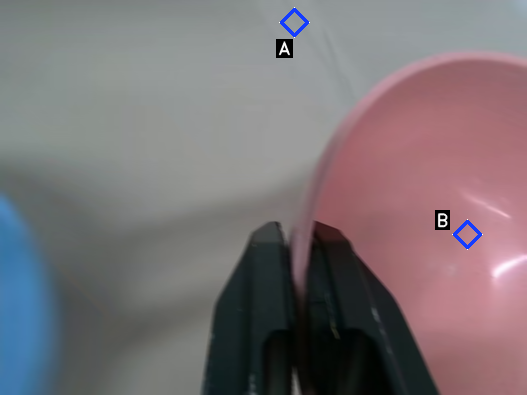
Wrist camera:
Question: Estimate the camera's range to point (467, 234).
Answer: Approx. 0.134 m

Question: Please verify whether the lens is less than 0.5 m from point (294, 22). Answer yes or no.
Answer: Yes

